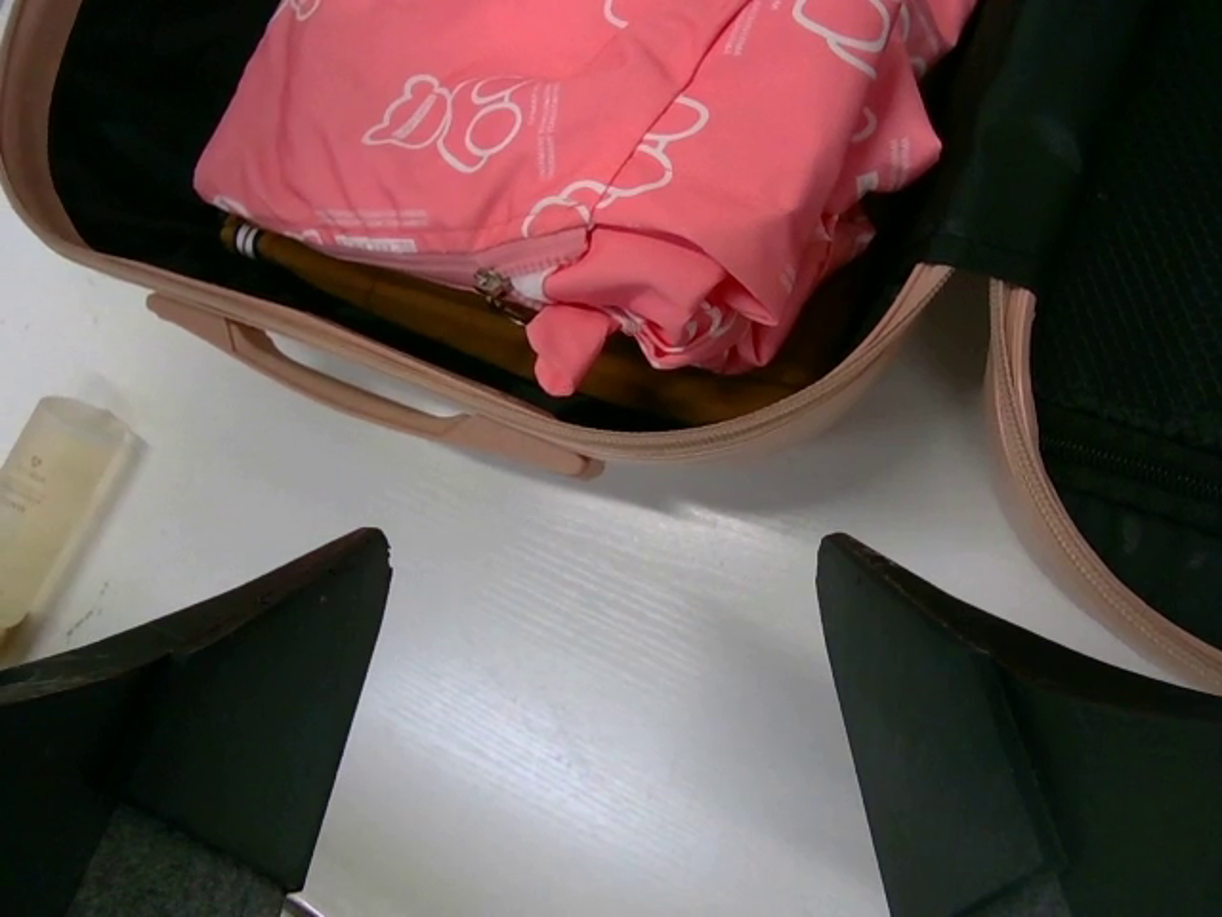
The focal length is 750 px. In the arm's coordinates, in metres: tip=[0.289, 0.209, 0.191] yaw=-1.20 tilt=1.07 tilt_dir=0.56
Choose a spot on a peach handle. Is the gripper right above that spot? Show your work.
Peach handle: at (464, 430)
Where the gripper would land: (750, 567)
Gap right in the picture: about -0.089 m
Gap up in the picture: about 0.047 m
Picture right, in the arm's axes = (cos(yaw), sin(yaw)) = (cos(-1.20), sin(-1.20)) = (0.362, -0.932)
Picture up, in the arm's axes = (-sin(yaw), cos(yaw)) = (0.932, 0.362)
Move = gap right * picture right + gap up * picture up = -0.089 * (0.362, -0.932) + 0.047 * (0.932, 0.362) = (0.012, 0.100) m
Target = tip + move = (0.289, 0.209) + (0.012, 0.100) = (0.301, 0.309) m
Length of the move = sqrt(0.012^2 + 0.100^2) = 0.101 m
Lined up (within 0.02 m)? 0.101 >= 0.02, so no
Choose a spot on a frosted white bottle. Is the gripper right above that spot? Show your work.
Frosted white bottle: at (73, 449)
Where the gripper would land: (750, 567)
Gap right in the picture: about -0.390 m
Gap up in the picture: about 0.067 m
Picture right, in the arm's axes = (cos(yaw), sin(yaw)) = (cos(-1.20), sin(-1.20)) = (0.362, -0.932)
Picture up, in the arm's axes = (-sin(yaw), cos(yaw)) = (0.932, 0.362)
Move = gap right * picture right + gap up * picture up = -0.390 * (0.362, -0.932) + 0.067 * (0.932, 0.362) = (-0.079, 0.388) m
Target = tip + move = (0.289, 0.209) + (-0.079, 0.388) = (0.210, 0.597) m
Length of the move = sqrt((-0.079)^2 + 0.388^2) = 0.396 m
Lined up (within 0.02 m)? 0.396 >= 0.02, so no
